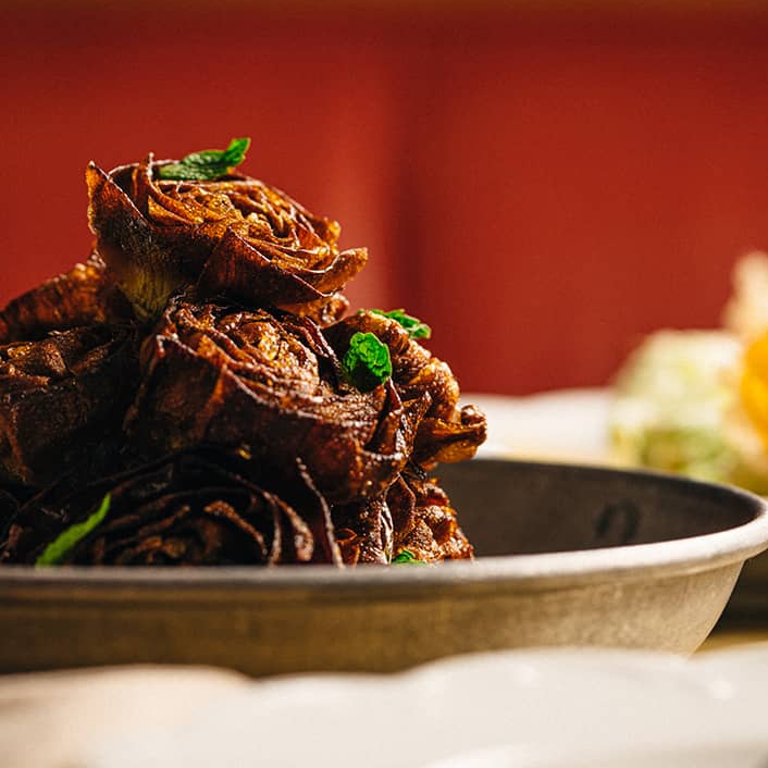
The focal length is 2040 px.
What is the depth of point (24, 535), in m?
0.506
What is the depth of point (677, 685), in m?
0.436
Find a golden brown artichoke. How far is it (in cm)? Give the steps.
Position in the image: (269, 399)
Endpoints: (143, 349), (408, 454)
Apparent size = √((408 - 143)² + (454 - 349)²) = 285 px
True size ≈ 7.0 cm
Depth = focal length × true size / apparent size = 2040 × 7.0 / 285 = 50.1 cm
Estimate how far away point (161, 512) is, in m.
0.486
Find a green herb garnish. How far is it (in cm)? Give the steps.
Position in the image: (206, 163)
Endpoints: (160, 176), (249, 145)
Apparent size = √((249 - 160)² + (176 - 145)²) = 94 px
True size ≈ 2.7 cm
Depth = focal length × true size / apparent size = 2040 × 2.7 / 94 = 58.6 cm
